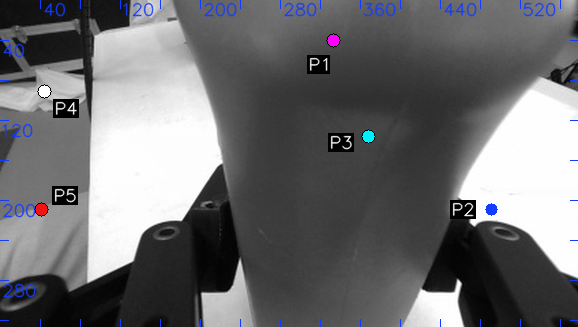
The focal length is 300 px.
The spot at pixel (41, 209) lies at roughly 41.0 cm from the camera.
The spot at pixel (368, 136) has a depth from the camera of 4.4 cm.
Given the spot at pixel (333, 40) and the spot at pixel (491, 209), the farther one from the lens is the spot at pixel (491, 209).
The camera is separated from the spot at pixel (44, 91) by 162.3 cm.
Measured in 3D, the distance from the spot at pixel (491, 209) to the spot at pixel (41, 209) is 53.6 cm.
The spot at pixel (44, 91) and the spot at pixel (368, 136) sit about 212.0 cm from each other.
